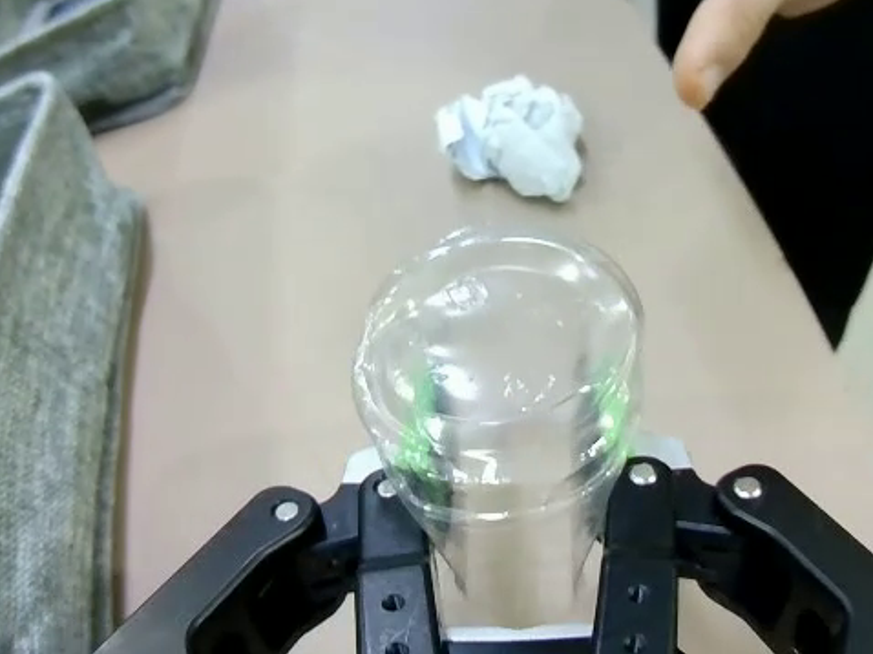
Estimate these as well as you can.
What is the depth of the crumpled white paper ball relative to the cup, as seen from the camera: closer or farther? farther
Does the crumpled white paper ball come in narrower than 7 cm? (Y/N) Y
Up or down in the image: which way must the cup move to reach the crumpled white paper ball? up
